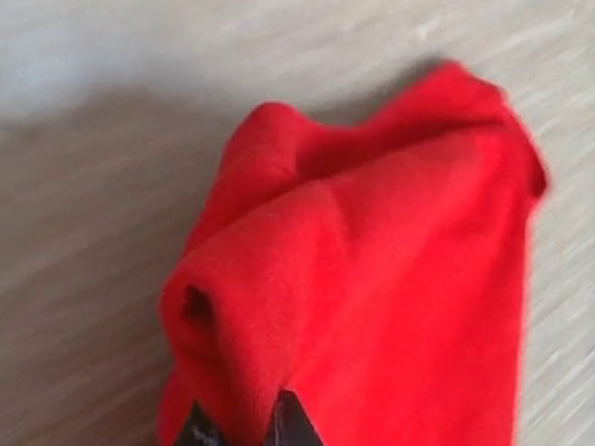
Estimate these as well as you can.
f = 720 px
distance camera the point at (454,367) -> 11.6 in
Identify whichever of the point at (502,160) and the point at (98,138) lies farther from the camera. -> the point at (502,160)
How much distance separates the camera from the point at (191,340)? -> 5.0 in
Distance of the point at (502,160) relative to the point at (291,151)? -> 4.5 in
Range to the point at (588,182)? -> 15.1 in
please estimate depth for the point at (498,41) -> 12.2 in
